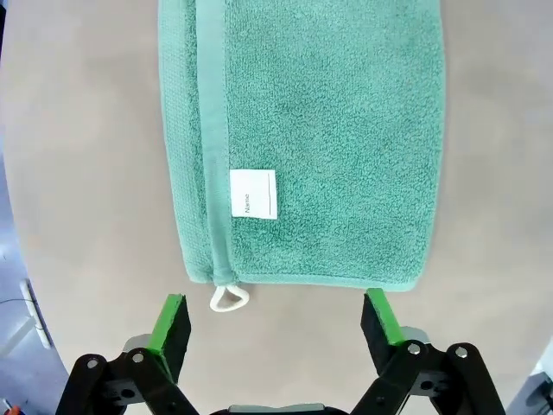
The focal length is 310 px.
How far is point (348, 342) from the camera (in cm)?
24.9
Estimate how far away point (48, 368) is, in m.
1.612
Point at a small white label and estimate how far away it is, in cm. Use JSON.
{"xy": [252, 186], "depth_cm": 20.6}
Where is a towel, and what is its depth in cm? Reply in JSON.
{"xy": [302, 105], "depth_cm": 18.7}
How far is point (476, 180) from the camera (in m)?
0.197
